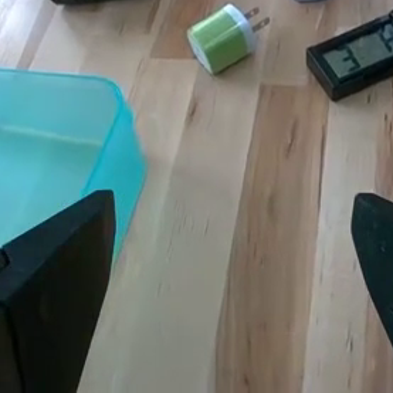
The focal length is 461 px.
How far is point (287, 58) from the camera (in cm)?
30.3
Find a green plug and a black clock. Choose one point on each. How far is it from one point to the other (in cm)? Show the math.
Green plug: at (222, 36), depth ~ 28.8 cm
Black clock: at (366, 53), depth ~ 27.6 cm
Difference in the image plane ~ 8.7 cm
Depth difference = 28.8 - 27.6 = 1.2 cm
Distance = sqrt(difference in the image plane**2 + depth difference**2) = sqrt(8.7**2 + 1.2**2) = 8.8 cm
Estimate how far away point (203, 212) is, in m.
0.26
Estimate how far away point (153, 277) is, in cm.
25.2
